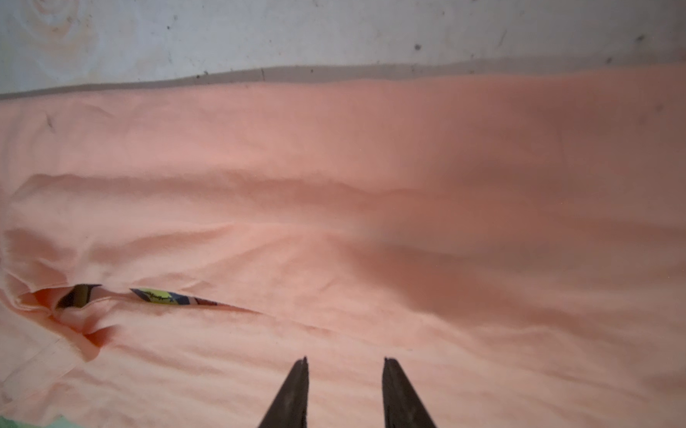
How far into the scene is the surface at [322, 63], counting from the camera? 4.4 inches
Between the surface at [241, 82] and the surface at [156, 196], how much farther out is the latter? 1.1 inches
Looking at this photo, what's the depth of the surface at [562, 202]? 3.9 inches
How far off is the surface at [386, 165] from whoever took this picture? 4.4 inches
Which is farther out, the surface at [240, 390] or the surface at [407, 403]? the surface at [240, 390]
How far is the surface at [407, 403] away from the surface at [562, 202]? 3.6 inches
